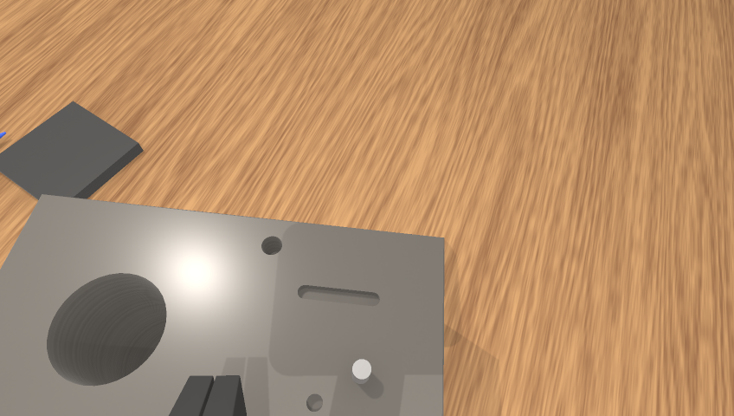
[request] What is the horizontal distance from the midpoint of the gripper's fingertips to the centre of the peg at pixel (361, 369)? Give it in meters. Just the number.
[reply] 0.035
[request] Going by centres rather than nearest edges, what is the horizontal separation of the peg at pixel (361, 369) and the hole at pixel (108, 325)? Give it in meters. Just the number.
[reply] 0.076
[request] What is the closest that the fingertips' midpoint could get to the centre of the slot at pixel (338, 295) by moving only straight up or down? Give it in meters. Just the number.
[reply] 0.042
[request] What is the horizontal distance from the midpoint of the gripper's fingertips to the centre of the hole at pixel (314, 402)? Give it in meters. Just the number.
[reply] 0.021
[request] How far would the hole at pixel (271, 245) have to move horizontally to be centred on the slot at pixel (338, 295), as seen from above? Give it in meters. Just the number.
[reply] 0.028
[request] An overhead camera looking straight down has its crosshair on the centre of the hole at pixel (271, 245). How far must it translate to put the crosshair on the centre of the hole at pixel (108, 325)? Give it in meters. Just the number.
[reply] 0.053
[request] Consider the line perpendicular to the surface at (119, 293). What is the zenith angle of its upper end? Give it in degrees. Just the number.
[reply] 90
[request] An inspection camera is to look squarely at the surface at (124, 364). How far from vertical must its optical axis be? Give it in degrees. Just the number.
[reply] 90
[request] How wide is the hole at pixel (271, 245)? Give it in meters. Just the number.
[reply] 0.007
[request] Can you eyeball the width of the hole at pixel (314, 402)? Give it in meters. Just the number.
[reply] 0.005
